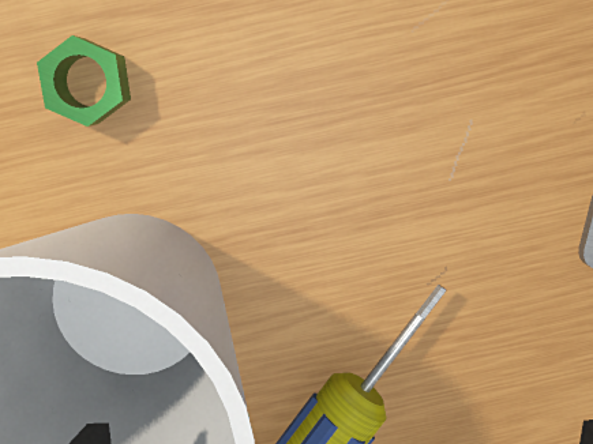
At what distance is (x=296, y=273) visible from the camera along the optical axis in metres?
0.168

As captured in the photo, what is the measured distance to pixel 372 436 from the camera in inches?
6.45

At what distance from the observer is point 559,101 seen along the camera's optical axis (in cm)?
16.1

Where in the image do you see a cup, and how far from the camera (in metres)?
(89, 352), 0.165 metres

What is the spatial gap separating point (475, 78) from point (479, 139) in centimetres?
1.7

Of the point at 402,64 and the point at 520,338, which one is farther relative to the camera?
the point at 520,338

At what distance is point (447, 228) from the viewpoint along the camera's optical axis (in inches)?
6.59

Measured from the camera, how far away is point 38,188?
15.8 centimetres

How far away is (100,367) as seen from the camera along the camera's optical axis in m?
0.167

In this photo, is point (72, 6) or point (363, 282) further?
point (363, 282)

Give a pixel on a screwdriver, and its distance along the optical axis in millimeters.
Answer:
(342, 413), 158 millimeters

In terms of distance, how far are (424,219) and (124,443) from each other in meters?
0.098

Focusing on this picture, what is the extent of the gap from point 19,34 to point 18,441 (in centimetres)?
10.0

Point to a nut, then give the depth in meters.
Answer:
[59,87], 0.146 meters

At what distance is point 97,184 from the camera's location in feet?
0.521

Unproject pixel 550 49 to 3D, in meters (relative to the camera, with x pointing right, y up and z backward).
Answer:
(0.068, 0.046, -0.158)

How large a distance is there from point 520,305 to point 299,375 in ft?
0.224

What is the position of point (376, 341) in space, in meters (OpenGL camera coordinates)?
(0.024, -0.035, -0.174)

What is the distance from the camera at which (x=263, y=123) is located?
0.158 meters
